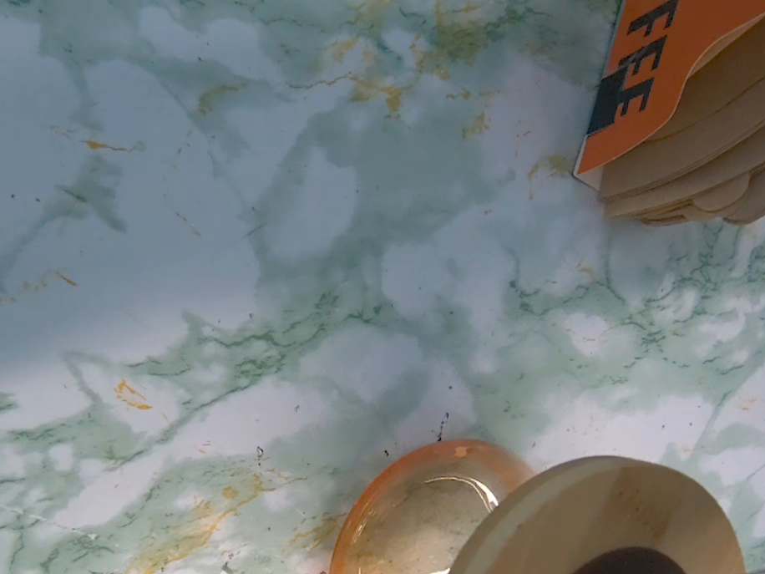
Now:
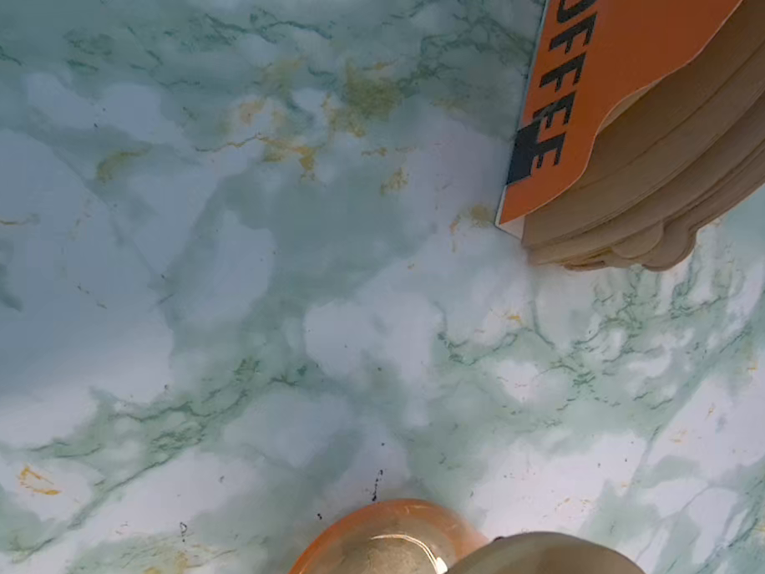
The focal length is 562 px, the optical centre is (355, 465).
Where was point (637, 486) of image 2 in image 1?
[701, 452]
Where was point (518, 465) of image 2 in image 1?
[581, 420]
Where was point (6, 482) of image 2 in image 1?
[104, 394]
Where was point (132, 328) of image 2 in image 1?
[223, 256]
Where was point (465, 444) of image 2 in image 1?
[530, 394]
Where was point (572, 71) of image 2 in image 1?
[663, 15]
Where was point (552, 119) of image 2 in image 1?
[640, 65]
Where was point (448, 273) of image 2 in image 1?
[524, 221]
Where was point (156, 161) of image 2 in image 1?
[253, 96]
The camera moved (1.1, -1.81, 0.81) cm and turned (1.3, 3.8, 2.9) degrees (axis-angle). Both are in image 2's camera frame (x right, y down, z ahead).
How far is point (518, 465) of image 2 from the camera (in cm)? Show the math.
In image 1: (581, 420)
Lens distortion: small
Corrected for the turn = (581, 420) rotated by (-1.3, -3.8, -2.9) degrees = (536, 424)
Shift in y = 424 − 465 = -41 px
Pixels from centre = 424 − 465 = -41 px
Depth = (focal length × move down − pixels from centre × move ahead) ÷ shift = (562 × (-1.81) − (-41) × 0.81) ÷ (-41) = (-1017.22 − (-33.21)) ÷ (-41) = -984.01 ÷ (-41) = 24.0 cm
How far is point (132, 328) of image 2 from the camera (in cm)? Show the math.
In image 1: (223, 256)
Lens distortion: small, but non-square pixels can throw off triangulation
Depth ≈ 18.0 cm
